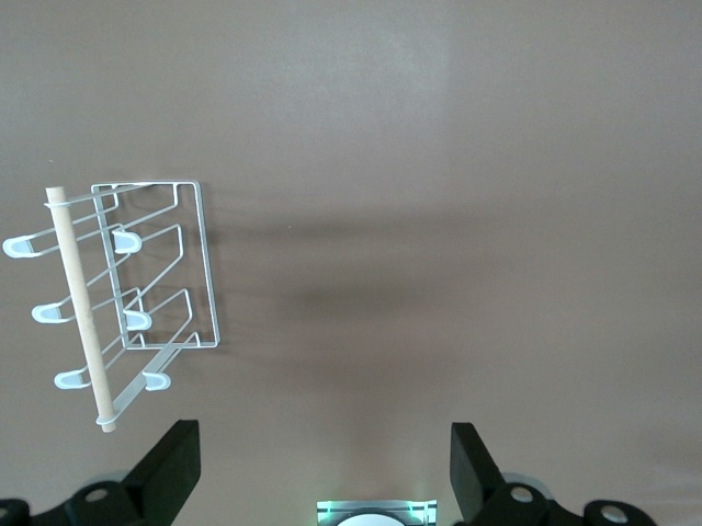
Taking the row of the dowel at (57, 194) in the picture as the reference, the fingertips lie below it.
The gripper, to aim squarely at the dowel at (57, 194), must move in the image up.
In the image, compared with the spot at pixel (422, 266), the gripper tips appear lower.
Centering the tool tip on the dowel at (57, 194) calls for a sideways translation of 25 centimetres to the left.
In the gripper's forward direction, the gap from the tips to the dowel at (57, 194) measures 21 centimetres.
